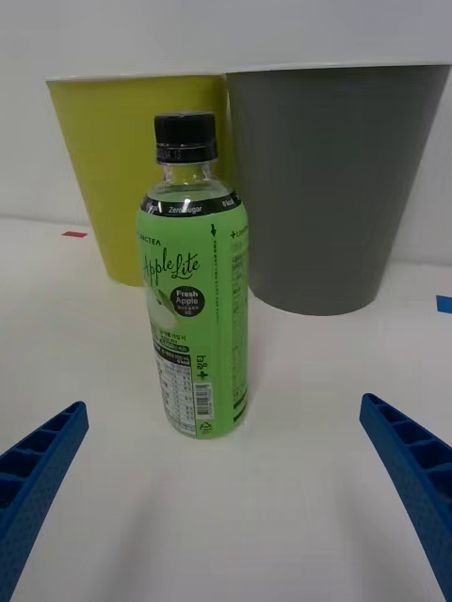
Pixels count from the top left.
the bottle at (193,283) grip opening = 6.0 cm
